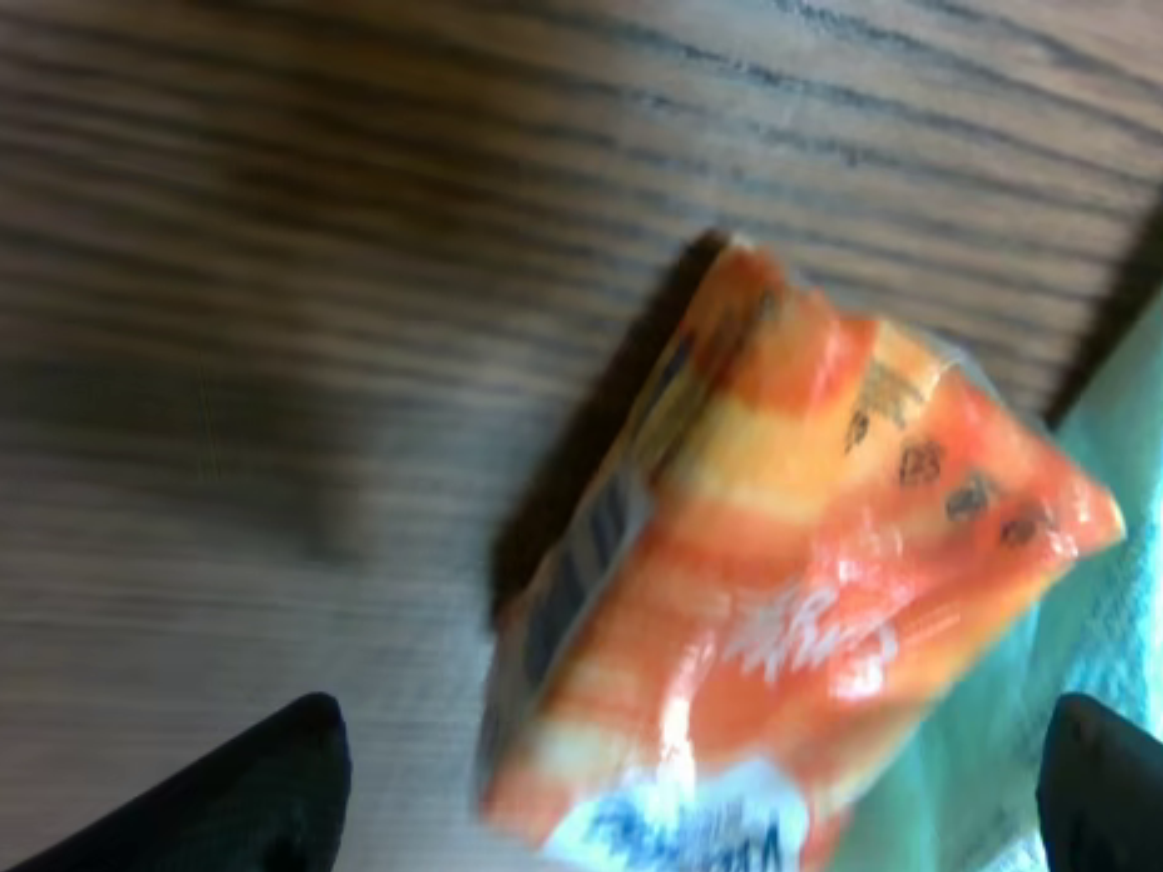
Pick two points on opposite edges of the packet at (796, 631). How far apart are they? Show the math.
True size ~ 4.8 cm
Opposite edges: (582, 504), (927, 708)
Size in pixels = sqrt((927 - 582)**2 + (708 - 504)**2) = 401 px
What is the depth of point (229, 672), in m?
0.118
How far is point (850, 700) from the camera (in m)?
0.094
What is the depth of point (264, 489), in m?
0.107
